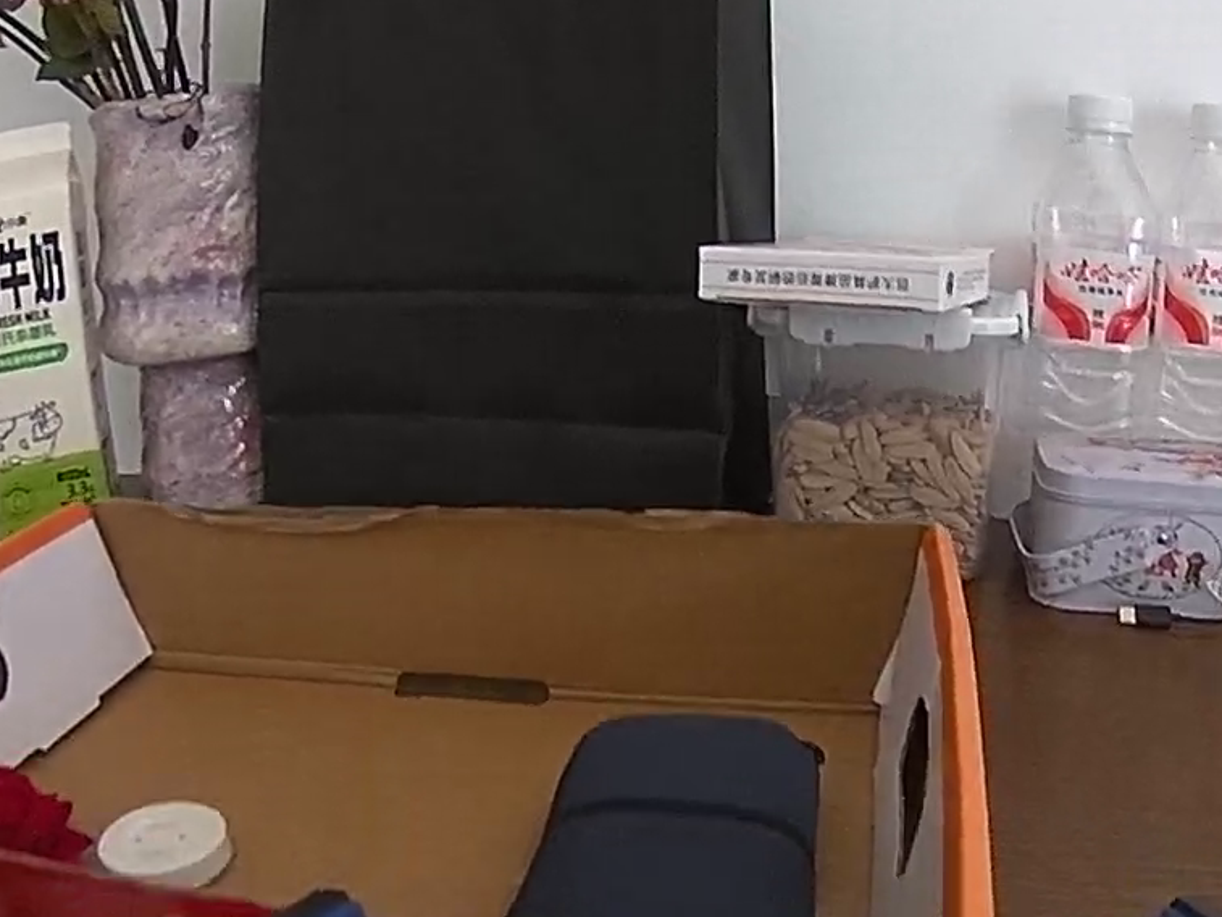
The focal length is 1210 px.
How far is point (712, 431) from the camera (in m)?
0.545
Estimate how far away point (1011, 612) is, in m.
0.509
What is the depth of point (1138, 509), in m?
0.496
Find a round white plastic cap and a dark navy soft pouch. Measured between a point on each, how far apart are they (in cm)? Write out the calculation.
Round white plastic cap: pixel (167, 846), depth: about 31.1 cm
Dark navy soft pouch: pixel (675, 830), depth: about 28.7 cm
Difference across the image: about 15.1 cm
Depth difference = 31.1 - 28.7 = 2.4 cm
Straight-line distance = sqrt(difference across the image^2 + depth difference^2) = sqrt(15.1^2 + 2.4^2) = 15.3 cm
